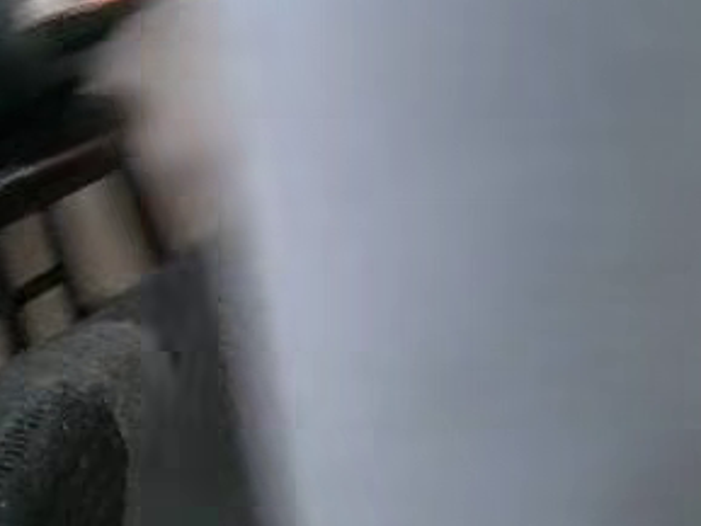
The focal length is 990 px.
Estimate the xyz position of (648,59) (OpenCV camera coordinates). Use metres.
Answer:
(0.012, -0.009, 0.040)

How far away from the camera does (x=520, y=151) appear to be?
0.142 feet

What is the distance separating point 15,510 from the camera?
6.9 cm

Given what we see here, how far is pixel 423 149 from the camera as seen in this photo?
45 millimetres

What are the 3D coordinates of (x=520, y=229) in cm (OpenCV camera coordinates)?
(0.8, -0.2, 4.5)

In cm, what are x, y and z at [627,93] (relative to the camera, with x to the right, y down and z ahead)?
(1.2, -0.7, 4.1)

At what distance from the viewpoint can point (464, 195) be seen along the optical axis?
4.5 cm

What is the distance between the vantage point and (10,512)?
0.069 metres

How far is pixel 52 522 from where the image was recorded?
0.238 ft

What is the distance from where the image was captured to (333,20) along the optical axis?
4.4cm

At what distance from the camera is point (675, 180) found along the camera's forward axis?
43mm

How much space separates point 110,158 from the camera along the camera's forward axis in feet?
2.639
